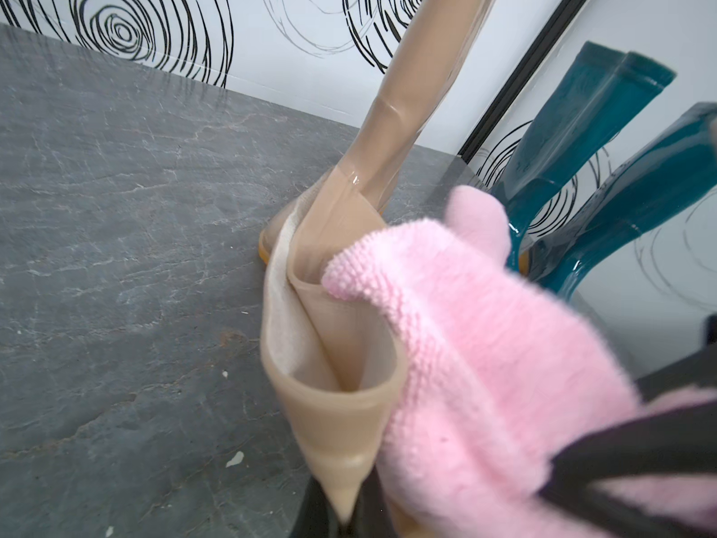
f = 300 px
What's the range from the camera to pixel x=55, y=154? I need it in millimetres. -> About 268 mm.
Which is closer to the camera if you compare pixel x=227, y=131 and pixel x=510, y=450? -> Pixel x=510, y=450.
Locate the pink cloth and estimate the distance from the camera (millimetres). Don't guess: give unknown if it isn't shown. -> x=501, y=372, 95 mm
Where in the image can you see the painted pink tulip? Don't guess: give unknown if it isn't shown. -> unknown
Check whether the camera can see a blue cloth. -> No.
